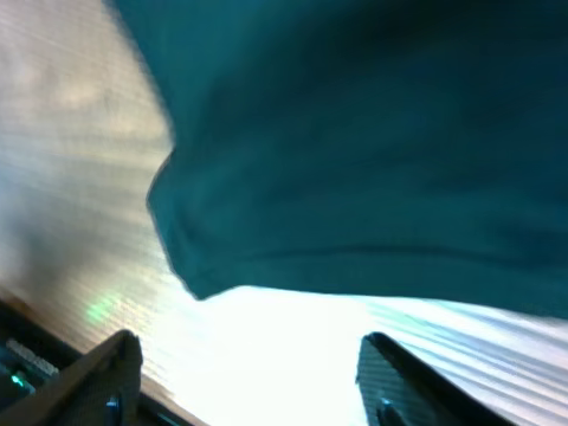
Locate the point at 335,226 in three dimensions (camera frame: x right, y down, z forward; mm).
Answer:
(19, 5, 146)

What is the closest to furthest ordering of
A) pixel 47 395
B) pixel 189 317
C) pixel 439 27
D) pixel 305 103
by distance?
pixel 47 395
pixel 439 27
pixel 305 103
pixel 189 317

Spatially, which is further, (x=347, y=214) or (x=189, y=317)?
(x=189, y=317)

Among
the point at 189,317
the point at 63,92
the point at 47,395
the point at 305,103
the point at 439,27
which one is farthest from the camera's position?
the point at 189,317

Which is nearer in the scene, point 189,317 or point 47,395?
point 47,395

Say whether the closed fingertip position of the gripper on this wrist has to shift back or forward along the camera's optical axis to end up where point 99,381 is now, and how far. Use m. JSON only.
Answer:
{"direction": "back", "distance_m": 0.024}

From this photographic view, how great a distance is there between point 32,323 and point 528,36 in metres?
0.334

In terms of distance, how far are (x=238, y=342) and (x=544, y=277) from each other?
0.441ft

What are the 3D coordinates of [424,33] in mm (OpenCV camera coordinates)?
(39, -50, 110)

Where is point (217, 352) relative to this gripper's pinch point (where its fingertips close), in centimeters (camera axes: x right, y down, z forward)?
(-2.8, 4.1, 11.3)

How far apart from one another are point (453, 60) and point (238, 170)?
8.1cm

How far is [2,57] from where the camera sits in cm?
17.1

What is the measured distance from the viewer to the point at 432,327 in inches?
5.93

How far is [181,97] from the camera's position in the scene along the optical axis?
0.146 meters

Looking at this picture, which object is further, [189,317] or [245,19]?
[189,317]

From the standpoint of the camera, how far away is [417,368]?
0.241 feet

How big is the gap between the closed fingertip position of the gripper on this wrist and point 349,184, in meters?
0.069

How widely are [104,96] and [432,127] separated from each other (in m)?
0.131

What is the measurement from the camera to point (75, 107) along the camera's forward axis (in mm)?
168

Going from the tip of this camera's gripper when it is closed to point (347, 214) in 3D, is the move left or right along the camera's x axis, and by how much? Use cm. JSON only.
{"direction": "right", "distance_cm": 3.2}

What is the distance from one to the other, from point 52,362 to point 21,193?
12.1cm

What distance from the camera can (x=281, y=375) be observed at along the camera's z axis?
19.6 cm

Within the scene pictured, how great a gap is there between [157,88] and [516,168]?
0.127 metres

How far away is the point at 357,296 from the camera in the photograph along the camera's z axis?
15.7cm

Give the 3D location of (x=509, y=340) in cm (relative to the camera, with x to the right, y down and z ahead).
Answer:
(7.9, 4.5, 14.2)

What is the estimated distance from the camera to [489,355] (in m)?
0.147

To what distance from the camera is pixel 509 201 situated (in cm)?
12.1
